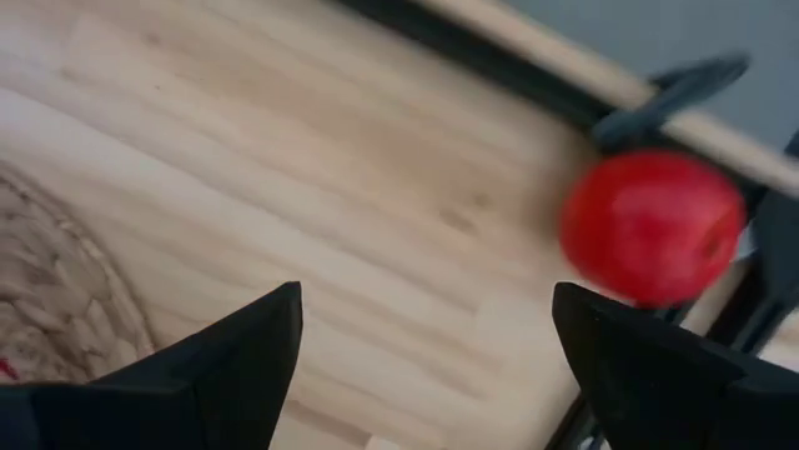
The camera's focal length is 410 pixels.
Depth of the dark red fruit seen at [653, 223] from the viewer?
About 18.9cm
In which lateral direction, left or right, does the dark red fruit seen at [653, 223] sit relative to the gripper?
Right
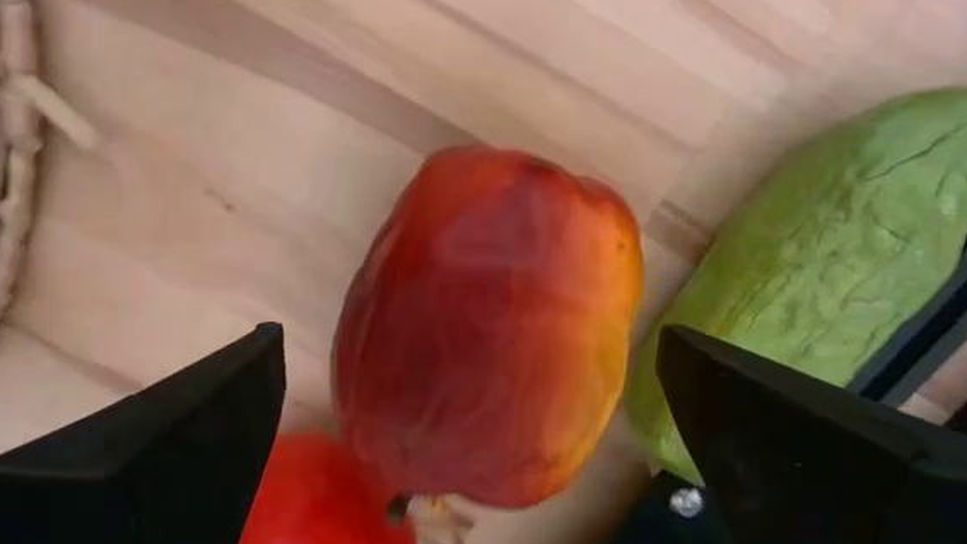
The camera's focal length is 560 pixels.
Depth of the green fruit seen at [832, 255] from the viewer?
About 13.2cm
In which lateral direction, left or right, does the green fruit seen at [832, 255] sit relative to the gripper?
Right
